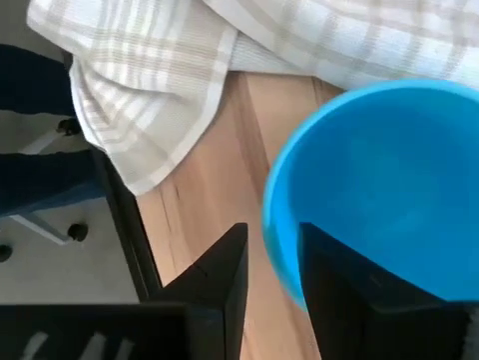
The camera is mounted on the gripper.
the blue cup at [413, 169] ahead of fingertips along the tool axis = 0.057 m
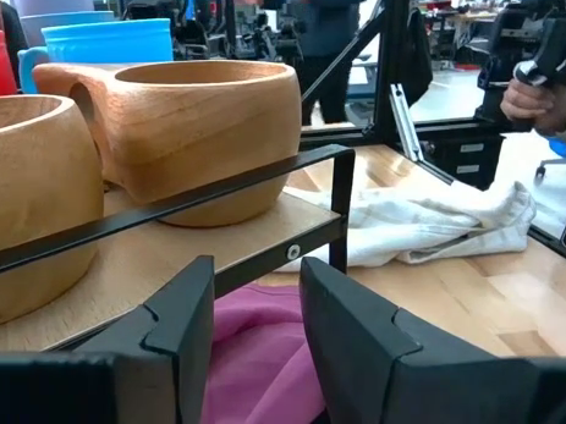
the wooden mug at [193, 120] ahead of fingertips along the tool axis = 0.052 m
